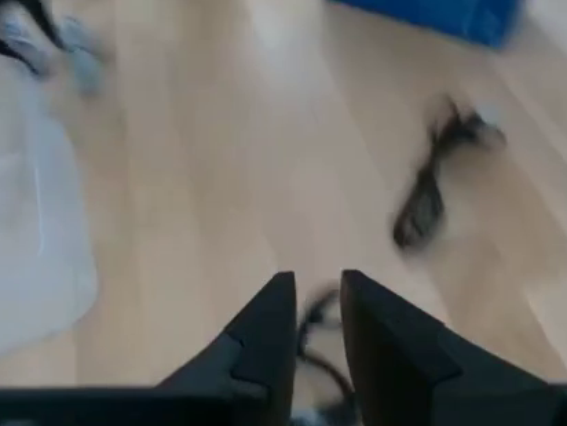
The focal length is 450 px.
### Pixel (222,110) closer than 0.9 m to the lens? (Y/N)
Y

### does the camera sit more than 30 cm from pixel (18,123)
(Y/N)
Y

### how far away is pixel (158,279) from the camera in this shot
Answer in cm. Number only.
31.7

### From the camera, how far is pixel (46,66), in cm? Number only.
47.6

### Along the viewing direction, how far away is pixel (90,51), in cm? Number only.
48.0

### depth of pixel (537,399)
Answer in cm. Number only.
3.8

